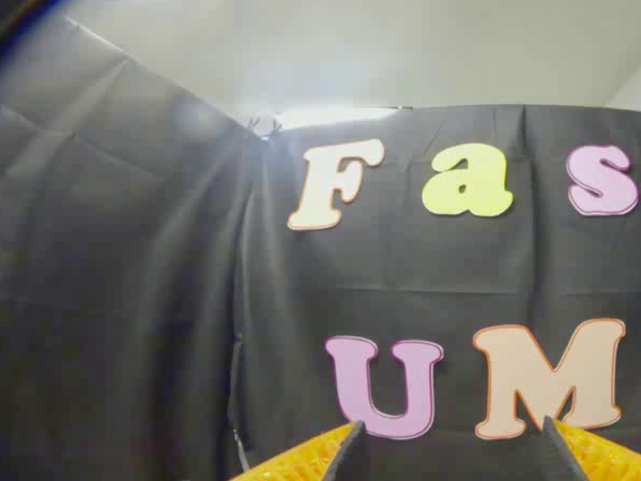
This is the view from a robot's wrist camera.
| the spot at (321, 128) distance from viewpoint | 50.1 in |
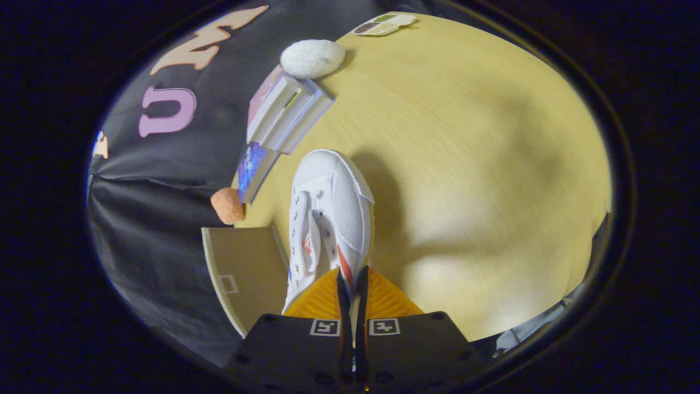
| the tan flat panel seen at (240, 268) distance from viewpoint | 10.3 in |
